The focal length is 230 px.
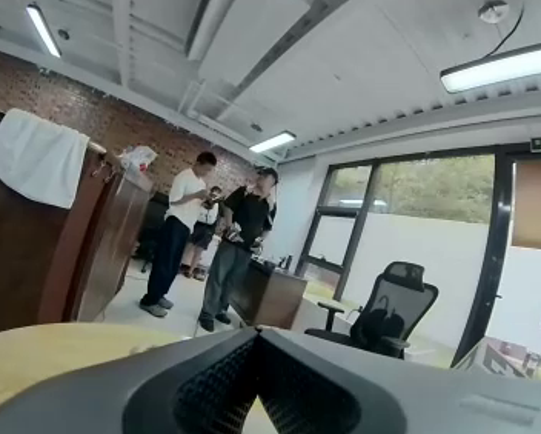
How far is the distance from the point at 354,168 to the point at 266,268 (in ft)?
7.55

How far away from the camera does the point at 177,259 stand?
1865 millimetres

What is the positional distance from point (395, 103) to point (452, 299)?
2.15 metres

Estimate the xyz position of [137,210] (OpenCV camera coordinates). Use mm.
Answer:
(-855, -46, 1351)

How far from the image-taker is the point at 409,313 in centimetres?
130.5

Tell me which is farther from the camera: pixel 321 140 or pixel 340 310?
pixel 321 140

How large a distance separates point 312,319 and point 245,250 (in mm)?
934

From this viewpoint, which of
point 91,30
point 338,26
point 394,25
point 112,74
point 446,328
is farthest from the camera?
point 112,74

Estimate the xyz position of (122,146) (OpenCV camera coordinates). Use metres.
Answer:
(-2.470, -1.189, 3.350)

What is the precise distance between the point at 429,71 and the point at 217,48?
6.597 ft

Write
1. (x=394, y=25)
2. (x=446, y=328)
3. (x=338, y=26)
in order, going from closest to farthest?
1. (x=394, y=25)
2. (x=338, y=26)
3. (x=446, y=328)

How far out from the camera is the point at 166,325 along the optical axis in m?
1.68

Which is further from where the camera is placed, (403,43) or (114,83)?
(114,83)

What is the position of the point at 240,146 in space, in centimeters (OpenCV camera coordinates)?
(-57.1, -136.2, 435.1)

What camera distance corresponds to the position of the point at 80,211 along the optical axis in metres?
0.64

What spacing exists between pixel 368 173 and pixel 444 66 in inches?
70.55

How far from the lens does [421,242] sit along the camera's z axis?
7.822 feet

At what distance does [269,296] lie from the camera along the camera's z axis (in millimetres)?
2049

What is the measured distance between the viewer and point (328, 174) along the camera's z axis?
12.829 feet

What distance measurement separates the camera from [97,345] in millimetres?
281

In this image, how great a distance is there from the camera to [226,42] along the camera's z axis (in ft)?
5.98

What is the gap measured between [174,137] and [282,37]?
264.1 cm

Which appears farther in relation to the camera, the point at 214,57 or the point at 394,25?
the point at 214,57
